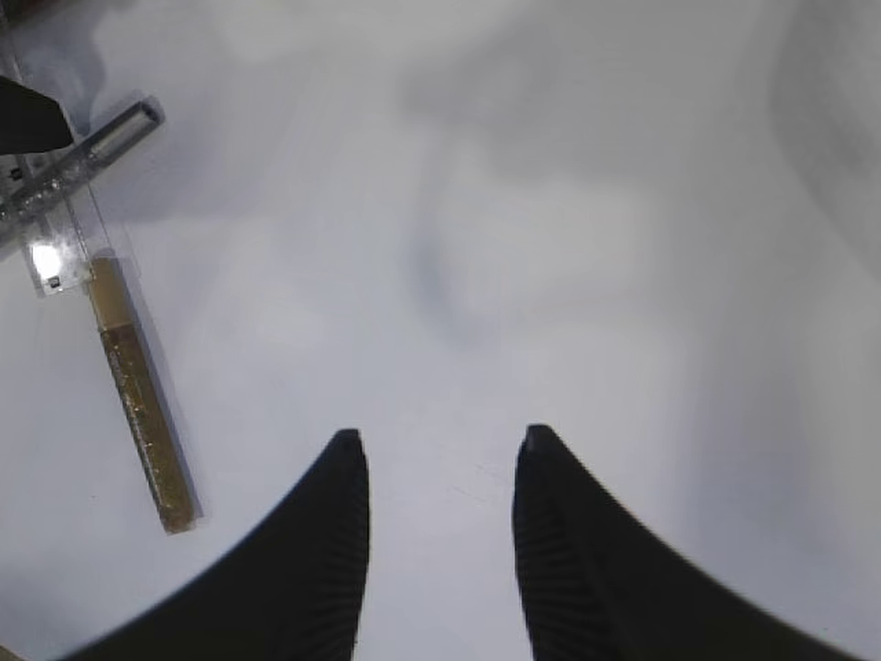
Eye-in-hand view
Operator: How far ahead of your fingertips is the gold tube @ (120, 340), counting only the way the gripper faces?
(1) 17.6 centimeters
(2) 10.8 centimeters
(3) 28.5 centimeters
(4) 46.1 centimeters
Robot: 1
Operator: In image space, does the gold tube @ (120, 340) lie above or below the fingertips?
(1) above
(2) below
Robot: 1
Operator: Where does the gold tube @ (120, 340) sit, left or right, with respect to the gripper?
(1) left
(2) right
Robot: 1
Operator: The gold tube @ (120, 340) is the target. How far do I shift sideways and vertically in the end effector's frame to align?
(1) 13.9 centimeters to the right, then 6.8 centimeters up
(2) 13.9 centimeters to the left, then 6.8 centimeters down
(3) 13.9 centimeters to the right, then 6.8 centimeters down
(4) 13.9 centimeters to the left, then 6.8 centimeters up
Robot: 2
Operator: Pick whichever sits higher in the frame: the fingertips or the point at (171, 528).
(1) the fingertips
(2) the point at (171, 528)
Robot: 1
